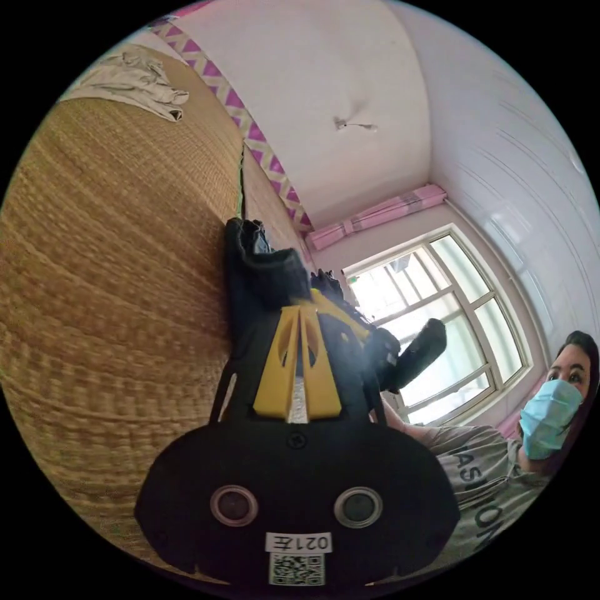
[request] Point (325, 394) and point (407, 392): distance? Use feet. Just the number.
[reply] 7.9
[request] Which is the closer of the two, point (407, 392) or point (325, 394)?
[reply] point (325, 394)
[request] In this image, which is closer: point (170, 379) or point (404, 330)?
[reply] point (170, 379)
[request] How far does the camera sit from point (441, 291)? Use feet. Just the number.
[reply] 6.6
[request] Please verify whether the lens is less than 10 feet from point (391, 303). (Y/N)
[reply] Y
